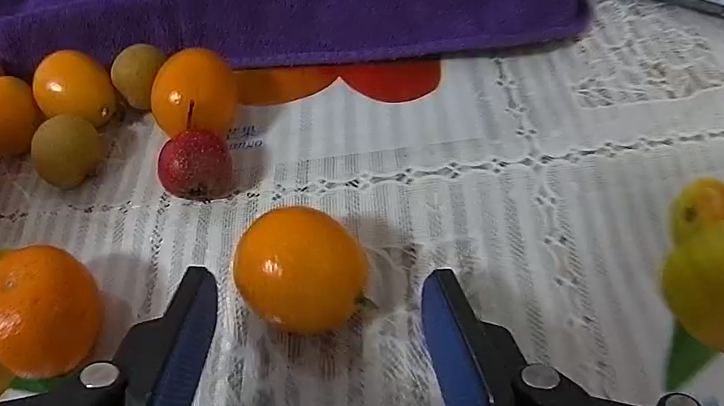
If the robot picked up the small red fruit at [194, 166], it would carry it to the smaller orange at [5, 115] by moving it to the left in the frame.
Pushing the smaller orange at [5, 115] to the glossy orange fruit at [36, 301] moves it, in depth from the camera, closer
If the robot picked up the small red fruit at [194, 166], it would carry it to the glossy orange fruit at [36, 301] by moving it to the left in the frame.
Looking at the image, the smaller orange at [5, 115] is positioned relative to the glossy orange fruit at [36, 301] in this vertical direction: up.
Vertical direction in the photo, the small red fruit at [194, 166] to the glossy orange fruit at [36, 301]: down.
